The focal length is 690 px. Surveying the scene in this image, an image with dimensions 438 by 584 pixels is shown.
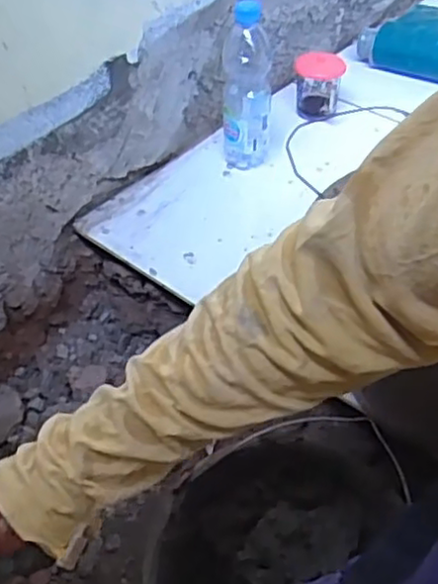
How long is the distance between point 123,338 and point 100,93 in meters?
0.34

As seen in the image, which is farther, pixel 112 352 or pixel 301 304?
pixel 112 352

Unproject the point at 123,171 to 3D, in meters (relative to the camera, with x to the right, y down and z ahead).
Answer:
(-0.133, -0.168, 0.951)

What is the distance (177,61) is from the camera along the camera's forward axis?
0.93 metres

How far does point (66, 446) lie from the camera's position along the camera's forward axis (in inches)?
17.50

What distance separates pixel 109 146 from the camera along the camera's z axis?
0.90m

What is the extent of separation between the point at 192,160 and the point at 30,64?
0.33 m

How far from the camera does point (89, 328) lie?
3.268 ft

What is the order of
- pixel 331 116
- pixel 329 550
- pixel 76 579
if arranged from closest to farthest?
pixel 329 550, pixel 76 579, pixel 331 116

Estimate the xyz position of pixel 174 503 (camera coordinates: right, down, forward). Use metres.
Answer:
(-0.041, 0.192, 0.652)

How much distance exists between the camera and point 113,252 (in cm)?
90.2

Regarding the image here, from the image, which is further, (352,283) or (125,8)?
(125,8)

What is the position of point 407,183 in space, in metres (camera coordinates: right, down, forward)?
(0.093, -0.054, 0.336)

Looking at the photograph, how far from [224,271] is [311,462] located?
0.890 feet

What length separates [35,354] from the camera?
0.97 meters

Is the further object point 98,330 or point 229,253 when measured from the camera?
point 98,330

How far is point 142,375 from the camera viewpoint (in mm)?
433

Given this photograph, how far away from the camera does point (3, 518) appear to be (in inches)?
16.65

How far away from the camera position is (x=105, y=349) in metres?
0.97

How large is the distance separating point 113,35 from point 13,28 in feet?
0.49

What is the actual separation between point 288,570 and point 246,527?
73 millimetres

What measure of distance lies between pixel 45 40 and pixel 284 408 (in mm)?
524

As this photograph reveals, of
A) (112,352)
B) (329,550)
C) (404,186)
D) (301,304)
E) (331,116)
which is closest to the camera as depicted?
(404,186)
